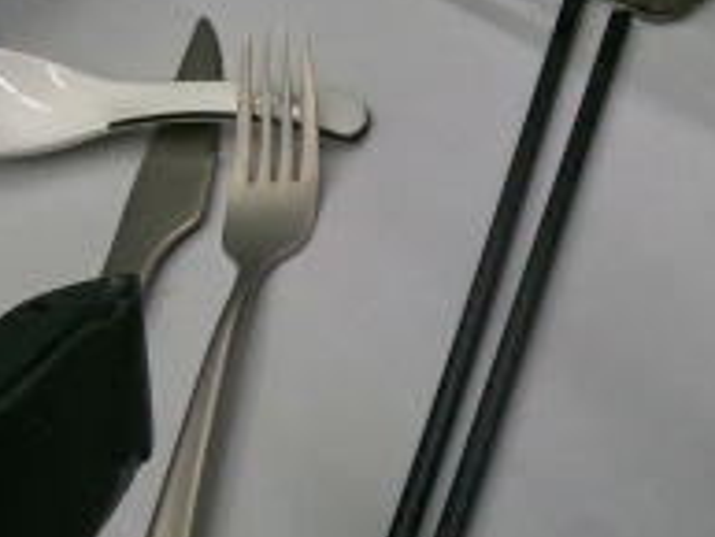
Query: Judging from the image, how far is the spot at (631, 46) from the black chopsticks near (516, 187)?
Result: It comes to 6.5 cm.
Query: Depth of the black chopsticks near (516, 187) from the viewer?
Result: 19.1 cm or so.
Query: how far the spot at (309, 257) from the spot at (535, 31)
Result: Around 10.0 cm, point to point.
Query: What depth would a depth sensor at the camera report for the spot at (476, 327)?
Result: 16.8 cm or so.
